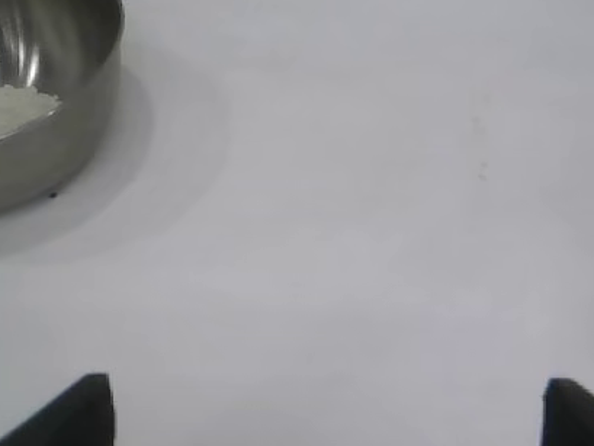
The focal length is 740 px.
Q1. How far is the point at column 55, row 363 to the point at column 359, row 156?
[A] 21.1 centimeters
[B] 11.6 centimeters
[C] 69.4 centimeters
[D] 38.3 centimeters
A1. A

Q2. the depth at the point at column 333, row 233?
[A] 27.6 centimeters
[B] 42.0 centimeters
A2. B

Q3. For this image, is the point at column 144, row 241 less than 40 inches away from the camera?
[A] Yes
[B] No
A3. A

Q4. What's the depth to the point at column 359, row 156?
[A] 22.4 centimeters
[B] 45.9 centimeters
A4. B

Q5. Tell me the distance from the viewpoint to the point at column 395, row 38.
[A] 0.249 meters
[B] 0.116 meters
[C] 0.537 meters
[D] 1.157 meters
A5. C

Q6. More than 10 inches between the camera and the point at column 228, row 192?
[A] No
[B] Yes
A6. B

